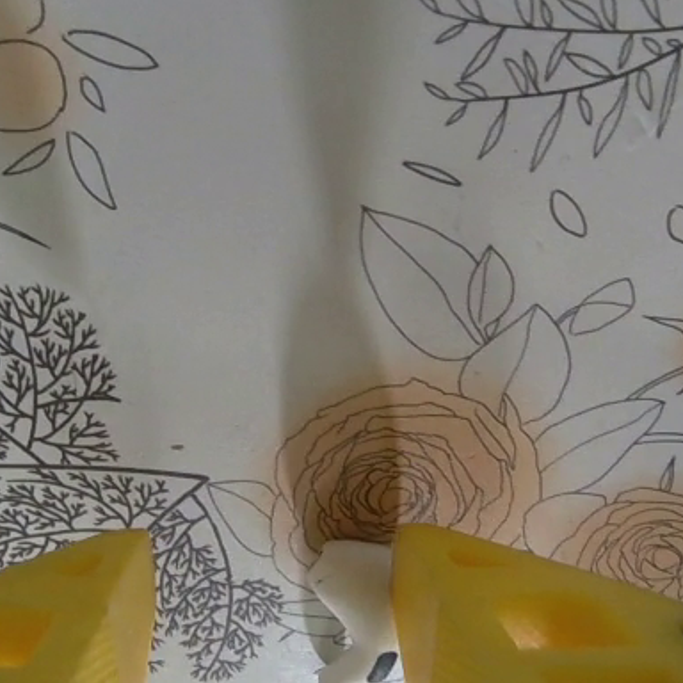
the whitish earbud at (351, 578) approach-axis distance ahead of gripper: 0.009 m
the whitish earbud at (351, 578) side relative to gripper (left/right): right
